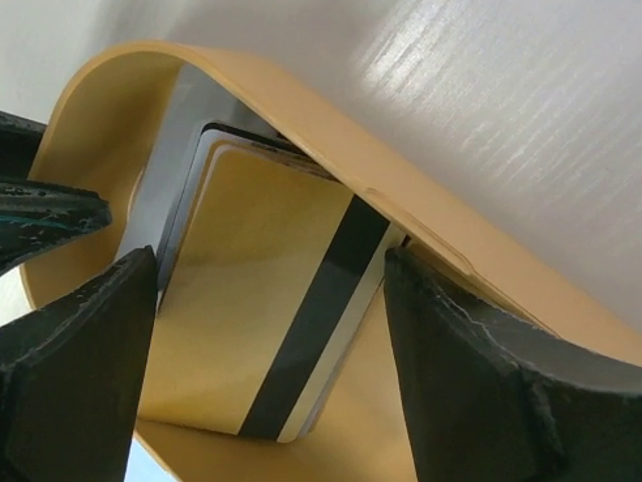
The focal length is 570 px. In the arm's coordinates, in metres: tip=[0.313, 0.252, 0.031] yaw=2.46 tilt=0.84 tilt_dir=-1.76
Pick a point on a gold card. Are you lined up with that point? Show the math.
Gold card: at (232, 285)
Going straight down, the gripper lands at: (267, 257)
Error right in the image ~ -0.006 m
Error up in the image ~ -0.006 m
Image right, in the arm's axes = (cos(yaw), sin(yaw)) = (cos(2.46), sin(2.46)) = (-0.777, 0.630)
Image up, in the arm's axes = (-sin(yaw), cos(yaw)) = (-0.630, -0.777)
Move = error right * image right + error up * image up = -0.006 * (-0.777, 0.630) + (-0.006) * (-0.630, -0.777) = (0.008, 0.001) m
Goal = tip + move = (0.313, 0.252) + (0.008, 0.001) = (0.321, 0.253) m
Length of the move = sqrt(0.008**2 + 0.001**2) = 0.008 m
Lined up (within 0.02 m)? 0.008 < 0.02, so yes
